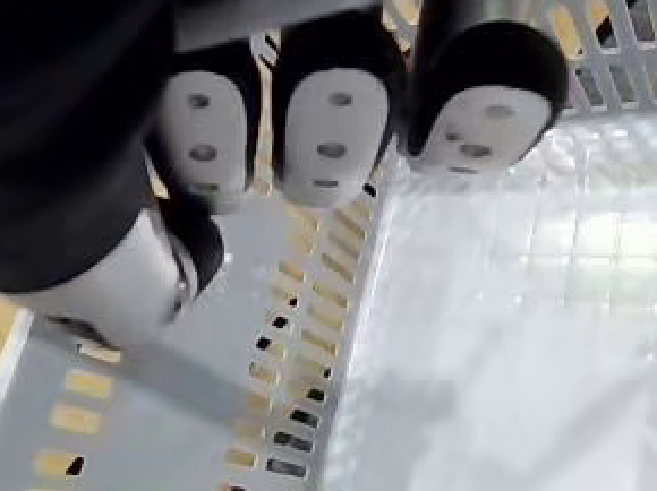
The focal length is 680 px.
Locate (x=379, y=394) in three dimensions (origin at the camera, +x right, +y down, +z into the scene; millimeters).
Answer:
(23, 69, 330)

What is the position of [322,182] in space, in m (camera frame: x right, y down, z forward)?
(-0.001, -0.010, 0.109)

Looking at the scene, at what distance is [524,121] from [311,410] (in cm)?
26.9

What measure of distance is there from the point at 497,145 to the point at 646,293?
0.219 meters

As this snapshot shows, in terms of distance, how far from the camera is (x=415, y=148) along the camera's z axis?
117 mm

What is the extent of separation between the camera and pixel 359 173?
0.108 m

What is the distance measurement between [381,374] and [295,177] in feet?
0.780

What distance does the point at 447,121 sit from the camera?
111mm

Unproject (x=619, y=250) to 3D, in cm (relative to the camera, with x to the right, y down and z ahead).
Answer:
(11.9, 0.1, 31.6)

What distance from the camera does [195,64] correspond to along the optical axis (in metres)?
0.085

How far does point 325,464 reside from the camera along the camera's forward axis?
1.167 ft

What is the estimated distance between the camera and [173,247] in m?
0.112

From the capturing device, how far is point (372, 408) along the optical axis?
12.92 inches

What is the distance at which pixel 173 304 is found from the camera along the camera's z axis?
4.56 inches

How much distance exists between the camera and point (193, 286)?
121 mm
